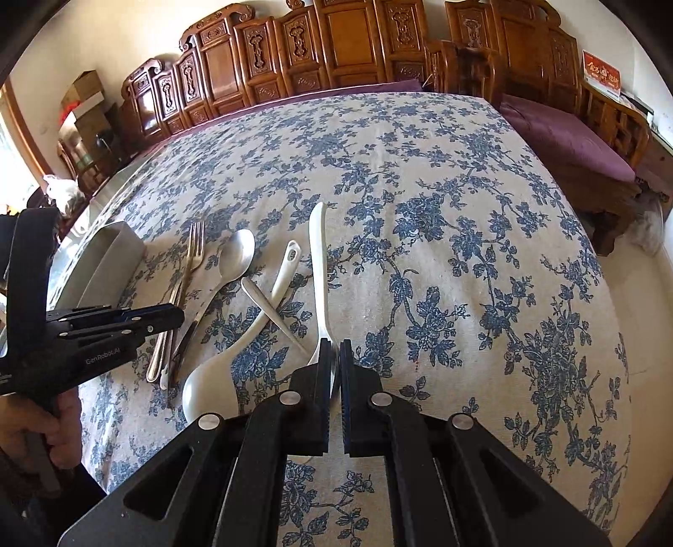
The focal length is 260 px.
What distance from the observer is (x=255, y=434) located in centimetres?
6.1

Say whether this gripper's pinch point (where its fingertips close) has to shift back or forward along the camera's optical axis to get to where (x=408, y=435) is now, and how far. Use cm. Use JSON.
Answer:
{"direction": "back", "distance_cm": 6.8}

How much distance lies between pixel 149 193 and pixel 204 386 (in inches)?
19.70

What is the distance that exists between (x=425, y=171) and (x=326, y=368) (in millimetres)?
258

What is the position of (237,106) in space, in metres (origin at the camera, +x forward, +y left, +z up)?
(1.096, 0.533, 0.966)

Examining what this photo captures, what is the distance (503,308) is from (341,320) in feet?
0.397

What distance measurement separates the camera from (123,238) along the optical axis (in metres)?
0.250

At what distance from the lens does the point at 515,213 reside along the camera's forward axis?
0.207 meters

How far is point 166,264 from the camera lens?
264mm

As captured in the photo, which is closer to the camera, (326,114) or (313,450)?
(313,450)

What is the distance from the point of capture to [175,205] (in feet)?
1.138

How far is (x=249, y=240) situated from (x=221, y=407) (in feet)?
0.486

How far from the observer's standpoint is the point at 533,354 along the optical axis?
0.136 m

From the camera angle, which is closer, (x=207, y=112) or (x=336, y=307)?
(x=336, y=307)

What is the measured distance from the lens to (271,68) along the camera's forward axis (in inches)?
36.32

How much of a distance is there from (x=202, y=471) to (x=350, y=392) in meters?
0.055

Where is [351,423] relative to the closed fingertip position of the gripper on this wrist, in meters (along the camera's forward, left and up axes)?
(-0.058, -0.004, -0.006)

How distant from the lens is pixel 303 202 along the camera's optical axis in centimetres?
26.9

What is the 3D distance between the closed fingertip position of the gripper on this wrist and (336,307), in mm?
63

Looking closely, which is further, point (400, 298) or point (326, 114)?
point (326, 114)

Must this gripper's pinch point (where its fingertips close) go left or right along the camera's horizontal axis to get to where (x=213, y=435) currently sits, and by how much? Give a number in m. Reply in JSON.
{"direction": "left", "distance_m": 0.035}

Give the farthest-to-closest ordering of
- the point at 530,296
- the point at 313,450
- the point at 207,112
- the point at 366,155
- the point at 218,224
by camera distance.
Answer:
the point at 207,112
the point at 366,155
the point at 218,224
the point at 530,296
the point at 313,450

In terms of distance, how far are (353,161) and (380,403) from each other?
0.296 meters

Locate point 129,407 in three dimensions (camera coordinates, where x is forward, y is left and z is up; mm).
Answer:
(166, 195, -117)

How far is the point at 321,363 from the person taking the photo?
3.95 inches

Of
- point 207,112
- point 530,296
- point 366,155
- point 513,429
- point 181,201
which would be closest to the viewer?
point 513,429

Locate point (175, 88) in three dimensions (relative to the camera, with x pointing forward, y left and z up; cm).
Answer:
(102.1, 98.5, 121.2)
